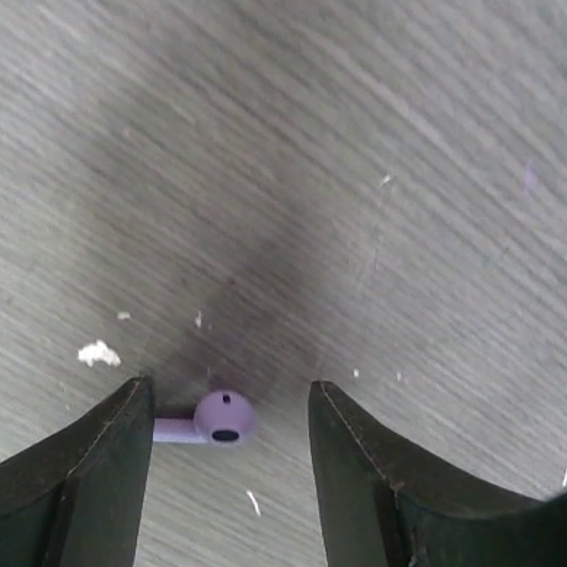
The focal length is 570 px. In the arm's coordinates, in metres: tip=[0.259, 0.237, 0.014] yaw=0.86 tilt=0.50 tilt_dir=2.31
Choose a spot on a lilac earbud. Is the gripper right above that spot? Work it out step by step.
Lilac earbud: pixel (225, 419)
Spot straight below the gripper: (229, 386)
Error right in the picture ≈ -0.002 m
Error up in the picture ≈ -0.007 m
Picture right, in the arm's axes = (cos(yaw), sin(yaw)) = (cos(0.86), sin(0.86)) = (0.652, 0.758)
Picture up, in the arm's axes = (-sin(yaw), cos(yaw)) = (-0.758, 0.652)
Move = error right × picture right + error up × picture up = -0.002 × (0.652, 0.758) + (-0.007) × (-0.758, 0.652) = (0.004, -0.006) m
Target = tip + move = (0.259, 0.237) + (0.004, -0.006) = (0.263, 0.231) m
Length of the move = √(0.004² + (-0.006)²) = 0.007 m
Lined up (within 0.02 m)? 0.007 < 0.02, so yes
